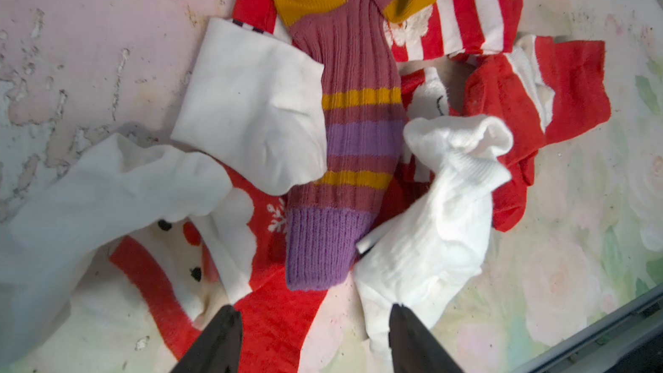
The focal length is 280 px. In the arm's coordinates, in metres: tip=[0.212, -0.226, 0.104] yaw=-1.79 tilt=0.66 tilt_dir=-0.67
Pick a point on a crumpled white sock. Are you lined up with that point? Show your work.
Crumpled white sock: pixel (438, 227)
Where the gripper would land if it went straight down: (282, 262)
Gap right in the image ≈ 0.069 m
Gap up in the image ≈ 0.018 m
Image right, in the arm's axes = (cos(yaw), sin(yaw)) = (cos(-1.79), sin(-1.79)) = (-0.217, -0.976)
Image up, in the arm's axes = (-sin(yaw), cos(yaw)) = (0.976, -0.217)
Move = gap right × image right + gap up × image up = 0.069 × (-0.217, -0.976) + 0.018 × (0.976, -0.217) = (0.003, -0.071) m
New position = tip + move = (0.212, -0.226) + (0.003, -0.071) = (0.215, -0.297) m
Distance to move = √(0.003² + (-0.071)²) = 0.071 m
Lined up (within 0.02 m)? 0.071 ≥ 0.02, so no
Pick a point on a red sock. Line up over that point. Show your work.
Red sock: pixel (284, 318)
Where the gripper would land if it went straight down: (282, 262)
Gap right in the image ≈ 0.007 m
Gap up in the image ≈ -0.037 m
Image right, in the arm's axes = (cos(yaw), sin(yaw)) = (cos(-1.79), sin(-1.79)) = (-0.217, -0.976)
Image up, in the arm's axes = (-sin(yaw), cos(yaw)) = (0.976, -0.217)
Move = gap right × image right + gap up × image up = 0.007 × (-0.217, -0.976) + (-0.037) × (0.976, -0.217) = (-0.038, 0.001) m
New position = tip + move = (0.212, -0.226) + (-0.038, 0.001) = (0.174, -0.225) m
Distance to move = √((-0.038)² + 0.001²) = 0.038 m
Lined up before moving (within 0.02 m)? 0.038 ≥ 0.02, so no
